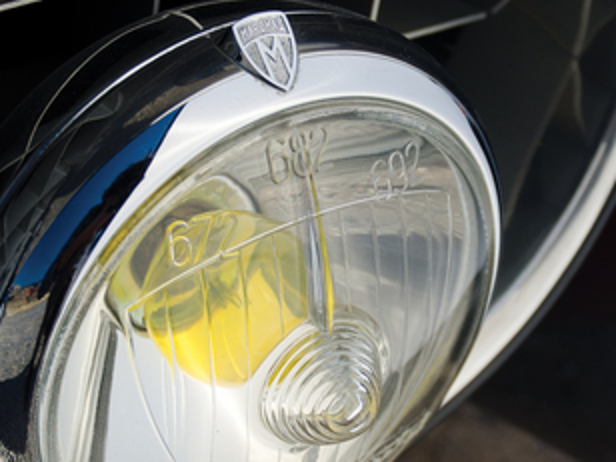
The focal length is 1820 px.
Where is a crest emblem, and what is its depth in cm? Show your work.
Position in the image: (269, 49)
Edge pixels: (253, 15), (289, 89)
Apparent size = sqrt((289 - 253)^2 + (89 - 15)^2) = 82 px
Real size: about 2.1 cm
Distance from the camera = focal length * real size / apparent size = 1820 * 2.1 / 82 = 46.6 cm
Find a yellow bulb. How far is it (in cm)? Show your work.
Position in the image: (217, 293)
Edge pixels: (111, 303), (305, 281)
Apparent size = sqrt((305 - 111)^2 + (303 - 281)^2) = 195 px
Real size: about 5.3 cm
Distance from the camera = focal length * real size / apparent size = 1820 * 5.3 / 195 = 49.5 cm
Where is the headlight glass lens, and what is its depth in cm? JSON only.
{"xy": [267, 333], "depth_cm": 51.1}
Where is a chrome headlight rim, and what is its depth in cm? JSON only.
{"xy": [143, 177], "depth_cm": 45.2}
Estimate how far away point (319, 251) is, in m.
0.510
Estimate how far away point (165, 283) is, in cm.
48.0
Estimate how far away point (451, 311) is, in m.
0.563
